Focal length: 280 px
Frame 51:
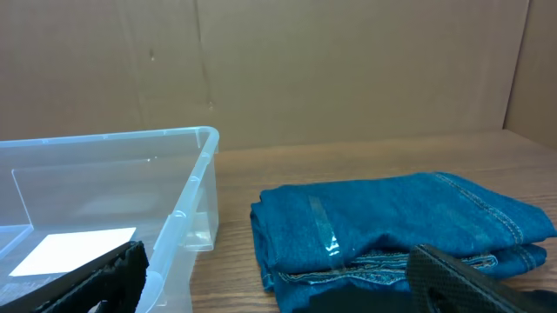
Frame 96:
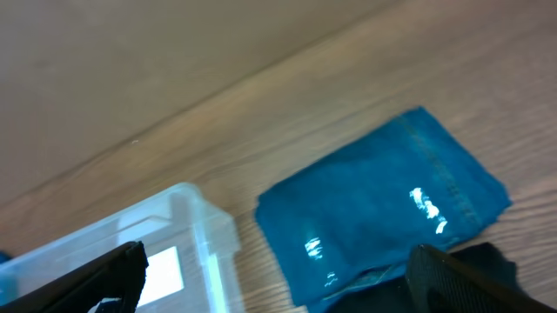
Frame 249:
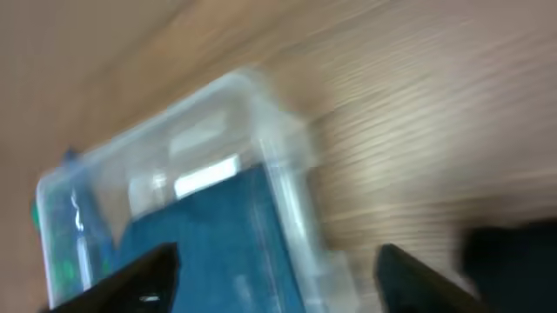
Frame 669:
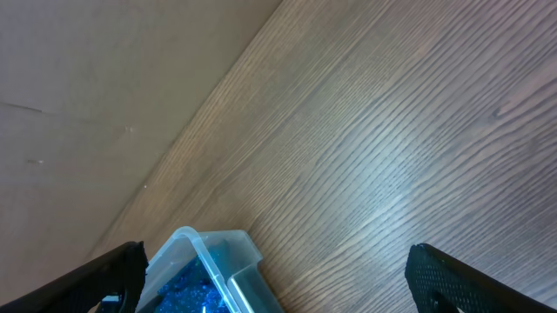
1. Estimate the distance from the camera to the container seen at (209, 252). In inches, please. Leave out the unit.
14.7
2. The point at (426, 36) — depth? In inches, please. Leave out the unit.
15.2
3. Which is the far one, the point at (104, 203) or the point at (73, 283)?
point at (104, 203)
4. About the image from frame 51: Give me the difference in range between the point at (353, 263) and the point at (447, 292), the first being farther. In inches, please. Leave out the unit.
7.2
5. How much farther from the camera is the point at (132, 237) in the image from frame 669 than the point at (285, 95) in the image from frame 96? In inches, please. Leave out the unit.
5.2
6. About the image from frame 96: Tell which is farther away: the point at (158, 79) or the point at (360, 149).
point at (158, 79)
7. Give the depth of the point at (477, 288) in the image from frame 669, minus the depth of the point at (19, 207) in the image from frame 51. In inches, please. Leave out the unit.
-13.4
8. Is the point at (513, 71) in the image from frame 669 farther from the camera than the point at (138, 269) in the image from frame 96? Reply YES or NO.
YES
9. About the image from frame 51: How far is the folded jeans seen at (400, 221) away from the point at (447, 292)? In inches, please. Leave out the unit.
9.1
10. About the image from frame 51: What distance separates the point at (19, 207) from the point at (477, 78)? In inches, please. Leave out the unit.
34.0
